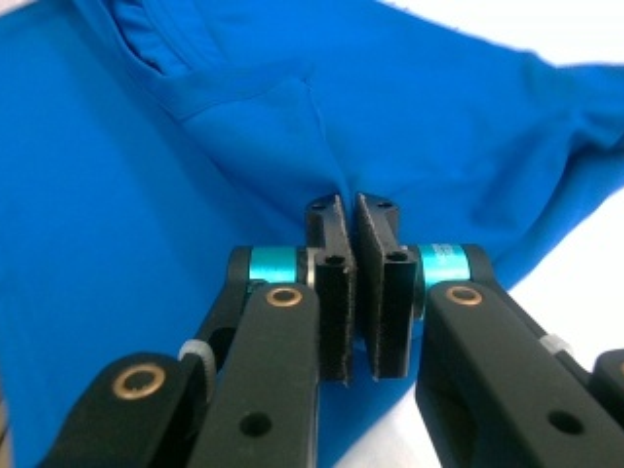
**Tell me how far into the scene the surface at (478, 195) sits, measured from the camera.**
16.8cm

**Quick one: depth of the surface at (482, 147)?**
17.7cm

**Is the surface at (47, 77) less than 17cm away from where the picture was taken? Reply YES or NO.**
NO

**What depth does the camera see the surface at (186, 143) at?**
19.4cm

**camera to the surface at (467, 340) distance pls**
6.0cm

